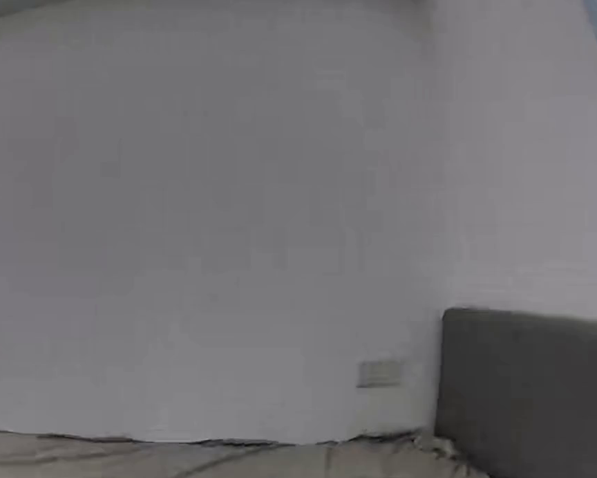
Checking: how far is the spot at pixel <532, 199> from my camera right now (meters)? 1.06
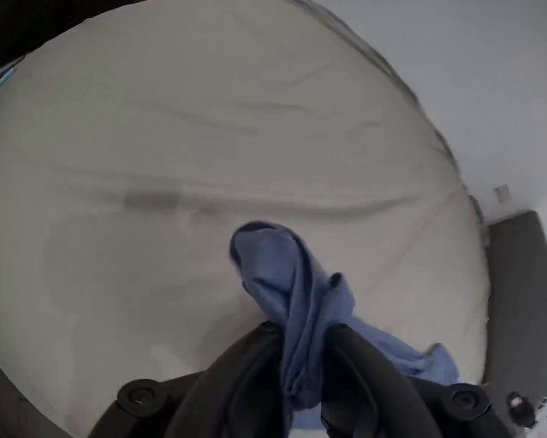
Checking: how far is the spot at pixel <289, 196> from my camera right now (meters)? 0.27
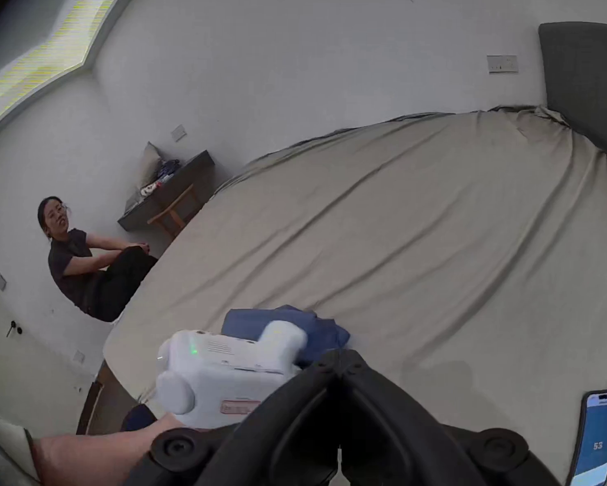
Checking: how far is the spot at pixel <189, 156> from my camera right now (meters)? 1.78
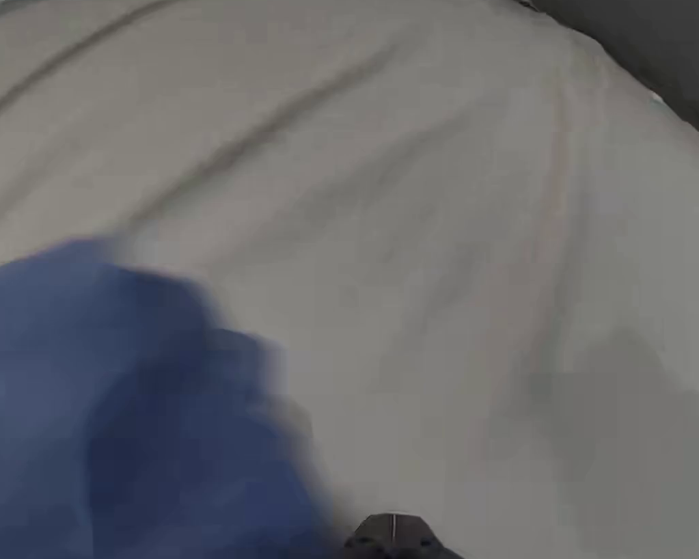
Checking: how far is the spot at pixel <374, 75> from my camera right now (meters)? 0.27
